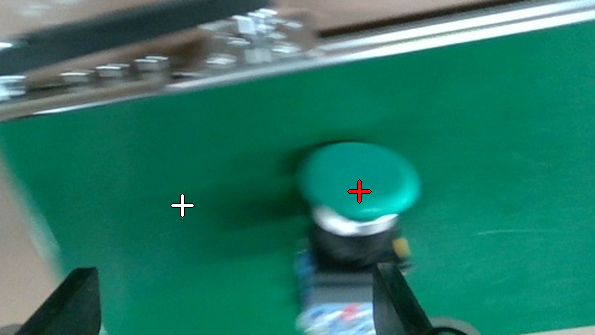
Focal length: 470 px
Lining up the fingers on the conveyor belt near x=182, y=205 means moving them 0.024 m to the left and 0.018 m up.
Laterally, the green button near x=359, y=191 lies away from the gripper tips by 0.043 m to the right.
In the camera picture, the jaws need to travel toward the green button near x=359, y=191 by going up.
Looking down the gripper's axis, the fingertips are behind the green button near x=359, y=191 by 0.006 m.
